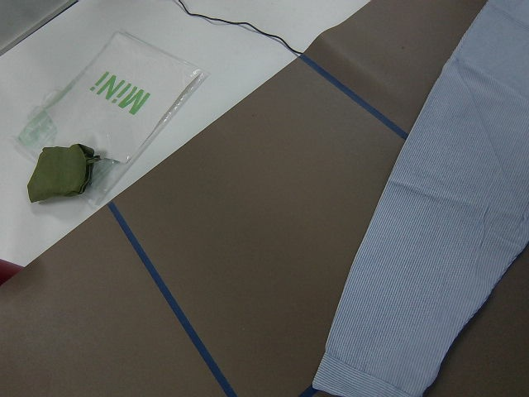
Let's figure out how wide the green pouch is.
approx. 12.5cm

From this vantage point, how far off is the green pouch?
approx. 73.2cm

